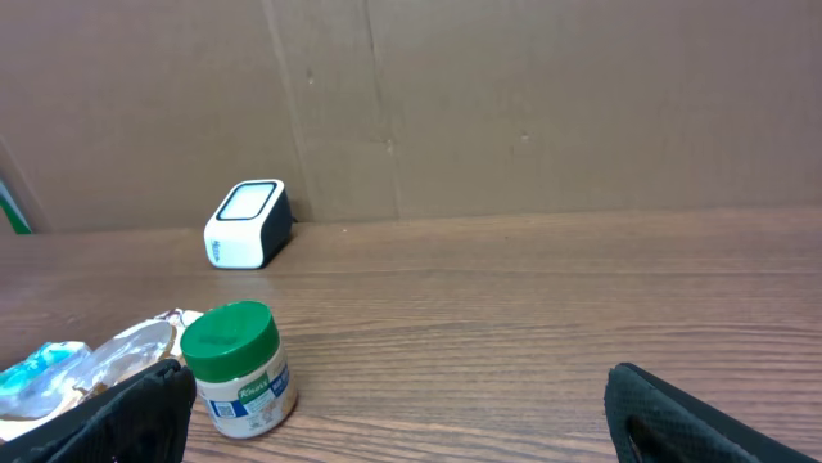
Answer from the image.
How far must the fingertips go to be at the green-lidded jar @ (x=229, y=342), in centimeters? Approximately 23.5 centimeters
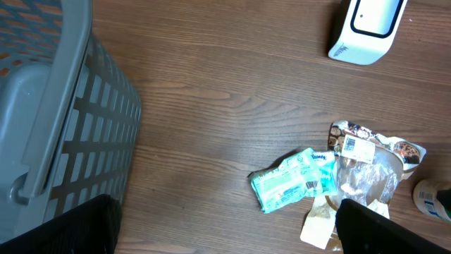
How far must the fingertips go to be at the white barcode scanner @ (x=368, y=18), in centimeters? Approximately 42.5 centimeters
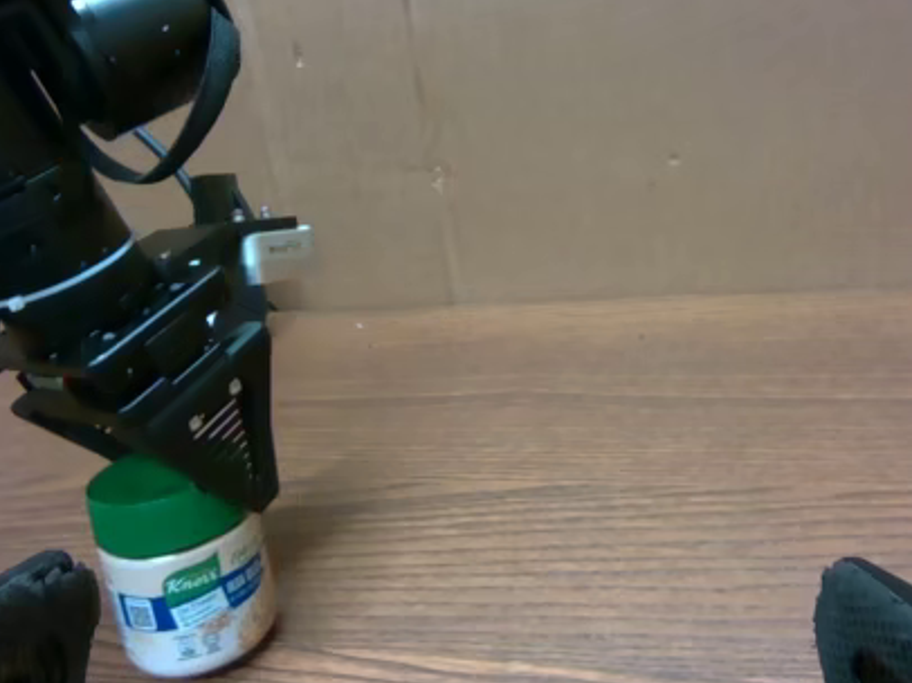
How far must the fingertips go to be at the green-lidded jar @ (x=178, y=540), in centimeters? Approximately 22.7 centimeters
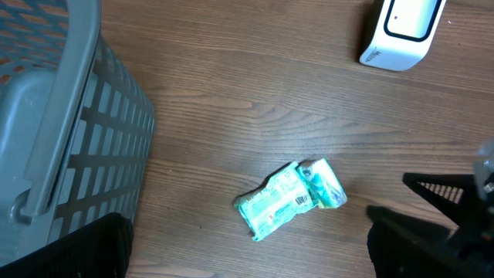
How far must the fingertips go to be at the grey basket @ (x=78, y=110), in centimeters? Approximately 13.2 centimeters
